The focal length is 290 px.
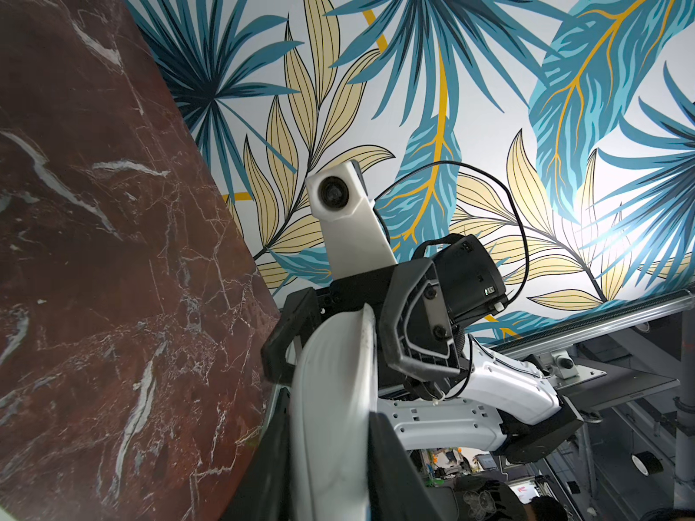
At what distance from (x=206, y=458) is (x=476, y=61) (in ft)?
2.291

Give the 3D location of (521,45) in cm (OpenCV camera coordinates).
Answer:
(30.3, -35.3, 53.2)

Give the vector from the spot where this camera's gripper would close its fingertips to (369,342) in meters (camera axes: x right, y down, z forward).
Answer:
(0.014, -0.021, 0.014)

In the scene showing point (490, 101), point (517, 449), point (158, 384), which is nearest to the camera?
point (158, 384)

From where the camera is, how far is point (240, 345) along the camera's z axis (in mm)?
443

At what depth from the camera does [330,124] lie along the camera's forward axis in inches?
22.27

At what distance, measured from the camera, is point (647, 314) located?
0.740 m

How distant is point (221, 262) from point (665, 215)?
89.9cm

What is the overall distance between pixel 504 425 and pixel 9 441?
0.514 meters

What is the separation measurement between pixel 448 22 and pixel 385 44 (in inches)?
4.40

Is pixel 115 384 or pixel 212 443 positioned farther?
pixel 212 443

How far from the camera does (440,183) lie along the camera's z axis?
61.5 centimetres

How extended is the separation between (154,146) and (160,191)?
0.235ft

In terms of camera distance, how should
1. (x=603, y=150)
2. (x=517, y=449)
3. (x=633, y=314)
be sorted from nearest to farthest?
(x=517, y=449), (x=603, y=150), (x=633, y=314)

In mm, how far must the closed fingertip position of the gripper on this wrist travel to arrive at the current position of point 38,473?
217

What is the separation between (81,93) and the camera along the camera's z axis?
294 mm

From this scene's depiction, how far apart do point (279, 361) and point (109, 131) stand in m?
0.352

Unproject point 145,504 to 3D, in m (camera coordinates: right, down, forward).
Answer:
(-0.168, 0.189, 0.230)

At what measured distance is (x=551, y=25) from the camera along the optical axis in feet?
1.716

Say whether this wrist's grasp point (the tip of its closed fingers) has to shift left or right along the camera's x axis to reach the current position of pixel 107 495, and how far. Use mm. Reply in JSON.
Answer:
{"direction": "left", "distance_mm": 172}

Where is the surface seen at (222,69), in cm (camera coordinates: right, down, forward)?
(-23.3, -33.2, 52.4)

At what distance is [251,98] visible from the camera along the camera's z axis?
54.3 centimetres

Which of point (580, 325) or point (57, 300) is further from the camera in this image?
point (580, 325)

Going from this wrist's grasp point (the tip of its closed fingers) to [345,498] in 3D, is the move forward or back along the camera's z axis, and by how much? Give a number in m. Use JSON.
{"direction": "back", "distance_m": 0.028}

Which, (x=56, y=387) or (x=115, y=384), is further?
(x=115, y=384)

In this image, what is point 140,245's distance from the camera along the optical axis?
30.9 cm

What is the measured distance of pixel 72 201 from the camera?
0.812 ft
